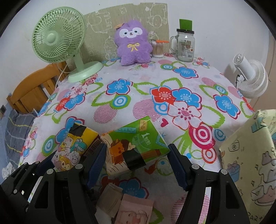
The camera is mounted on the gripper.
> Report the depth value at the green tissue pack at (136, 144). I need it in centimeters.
11 centimeters
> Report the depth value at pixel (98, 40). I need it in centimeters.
39 centimeters
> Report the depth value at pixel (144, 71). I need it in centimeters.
32 centimeters
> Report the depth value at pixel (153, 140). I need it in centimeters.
11 centimeters
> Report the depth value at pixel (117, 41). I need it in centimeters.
34 centimeters
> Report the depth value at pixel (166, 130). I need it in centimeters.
17 centimeters
